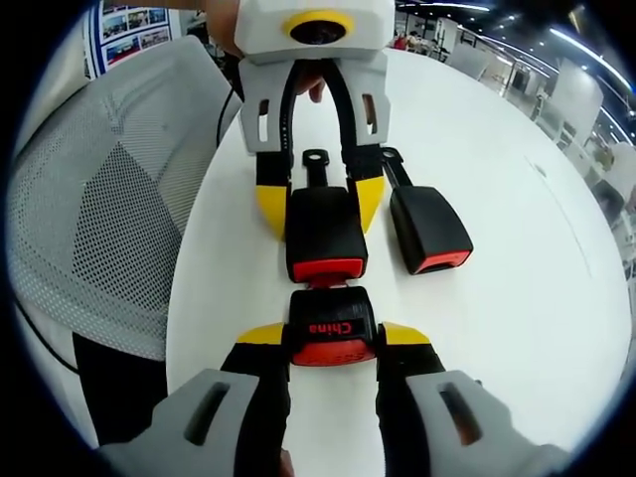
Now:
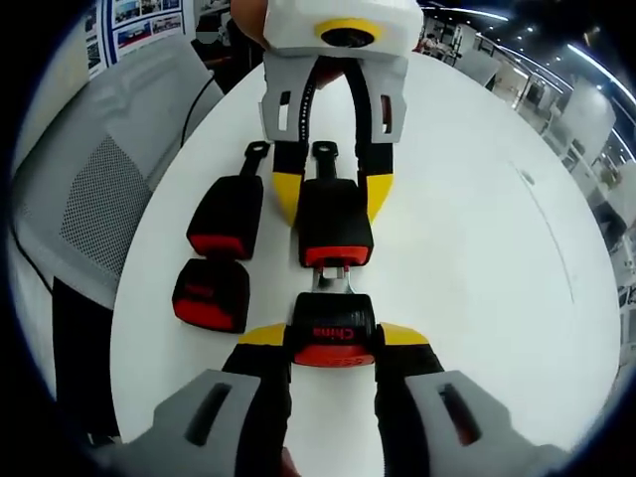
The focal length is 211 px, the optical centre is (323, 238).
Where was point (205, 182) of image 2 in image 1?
hidden
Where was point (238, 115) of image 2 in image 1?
hidden
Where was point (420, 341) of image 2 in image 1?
on the gripper
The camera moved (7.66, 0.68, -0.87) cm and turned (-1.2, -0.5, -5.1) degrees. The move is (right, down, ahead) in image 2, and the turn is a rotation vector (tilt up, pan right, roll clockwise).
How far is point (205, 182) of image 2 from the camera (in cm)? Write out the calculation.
Same point in image 1: hidden, so can't triangulate
Depth by eye: about 20.7 cm
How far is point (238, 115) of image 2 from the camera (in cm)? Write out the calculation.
Same point in image 1: hidden, so can't triangulate
Depth by eye: about 28.8 cm
